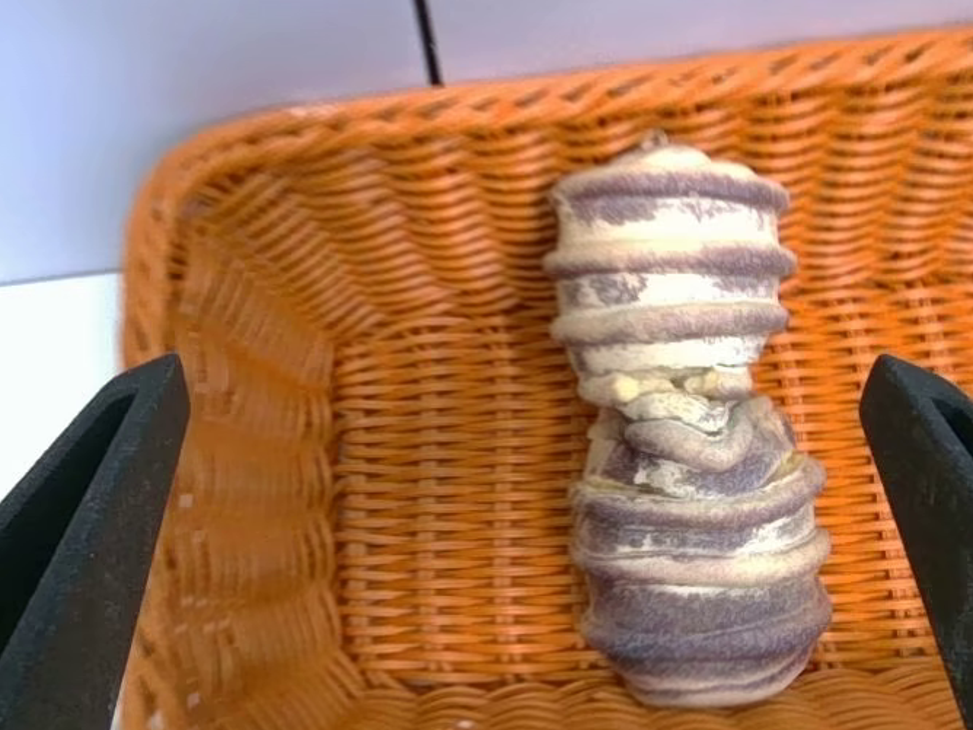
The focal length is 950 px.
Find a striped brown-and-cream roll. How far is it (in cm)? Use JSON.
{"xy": [680, 432], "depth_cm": 24.2}
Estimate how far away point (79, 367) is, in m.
0.347
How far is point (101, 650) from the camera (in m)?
0.089
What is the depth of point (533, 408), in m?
0.312
